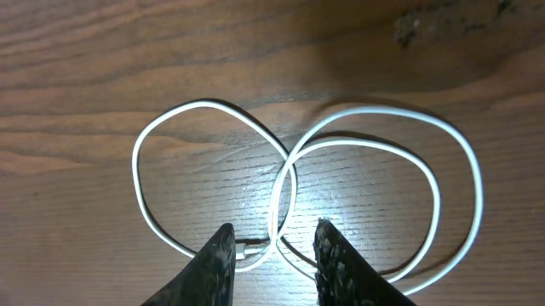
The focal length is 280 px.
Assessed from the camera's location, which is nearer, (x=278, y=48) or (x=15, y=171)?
(x=278, y=48)

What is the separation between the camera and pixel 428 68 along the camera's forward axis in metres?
0.131

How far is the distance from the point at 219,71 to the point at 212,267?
108mm

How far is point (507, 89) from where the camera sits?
5.01 inches

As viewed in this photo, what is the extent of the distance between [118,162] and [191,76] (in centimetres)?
8.1

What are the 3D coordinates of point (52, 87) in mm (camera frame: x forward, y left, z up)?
(177, 141, 41)

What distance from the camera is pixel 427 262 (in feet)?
0.529

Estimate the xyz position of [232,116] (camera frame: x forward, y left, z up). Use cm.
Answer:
(15.8, 2.2, 2.1)

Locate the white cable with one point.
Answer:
[288, 170]

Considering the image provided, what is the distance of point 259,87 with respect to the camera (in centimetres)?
15.0

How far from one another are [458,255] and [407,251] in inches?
1.06

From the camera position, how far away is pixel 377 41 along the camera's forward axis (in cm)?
13.2

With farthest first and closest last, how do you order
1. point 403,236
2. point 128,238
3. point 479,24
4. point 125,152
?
point 128,238
point 125,152
point 403,236
point 479,24

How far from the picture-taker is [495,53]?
0.124 meters

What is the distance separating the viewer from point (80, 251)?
8.60 inches

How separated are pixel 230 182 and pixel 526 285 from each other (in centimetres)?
17.8

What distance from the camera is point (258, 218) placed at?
175 millimetres

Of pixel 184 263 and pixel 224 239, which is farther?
pixel 184 263
